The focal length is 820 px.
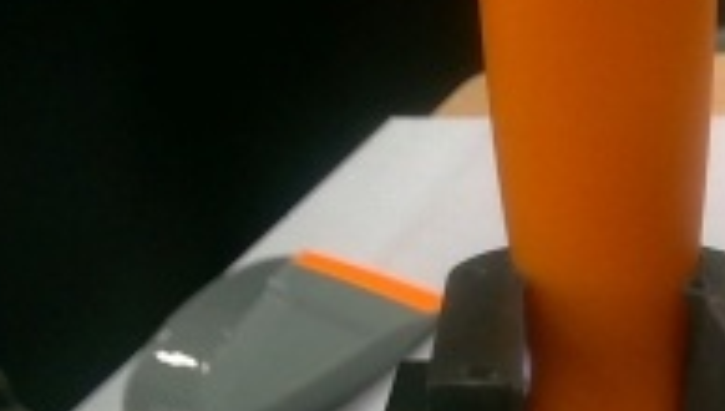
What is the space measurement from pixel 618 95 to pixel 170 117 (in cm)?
86.0

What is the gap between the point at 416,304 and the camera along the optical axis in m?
0.441

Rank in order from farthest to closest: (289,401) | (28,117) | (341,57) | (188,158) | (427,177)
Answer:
(341,57) > (188,158) > (28,117) > (427,177) > (289,401)

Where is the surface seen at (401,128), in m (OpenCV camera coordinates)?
(0.034, -0.060, 0.661)

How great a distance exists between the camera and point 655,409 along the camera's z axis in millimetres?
90

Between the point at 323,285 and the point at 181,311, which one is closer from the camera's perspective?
the point at 323,285

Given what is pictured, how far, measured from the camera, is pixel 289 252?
1.941 ft

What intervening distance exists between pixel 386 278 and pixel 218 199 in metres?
0.482

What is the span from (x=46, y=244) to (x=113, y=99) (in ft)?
0.513

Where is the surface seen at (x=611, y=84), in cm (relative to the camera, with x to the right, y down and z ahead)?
(2.4, -1.2, 7.8)

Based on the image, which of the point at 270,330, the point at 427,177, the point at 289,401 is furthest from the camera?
the point at 427,177

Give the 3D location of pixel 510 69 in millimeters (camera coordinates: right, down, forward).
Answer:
(15, -14, 83)

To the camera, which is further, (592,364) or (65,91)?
(65,91)

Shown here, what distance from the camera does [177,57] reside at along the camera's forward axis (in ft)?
2.983

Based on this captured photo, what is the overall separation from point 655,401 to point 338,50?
94.1 cm

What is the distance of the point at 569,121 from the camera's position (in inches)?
3.17

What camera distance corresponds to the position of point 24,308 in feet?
2.786

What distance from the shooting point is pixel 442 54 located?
3.561 feet

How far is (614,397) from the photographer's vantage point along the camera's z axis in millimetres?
89

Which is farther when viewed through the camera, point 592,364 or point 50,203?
point 50,203

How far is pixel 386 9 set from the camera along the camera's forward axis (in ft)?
3.412

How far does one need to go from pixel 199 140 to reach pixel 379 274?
477 mm

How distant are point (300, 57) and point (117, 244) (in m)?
0.290
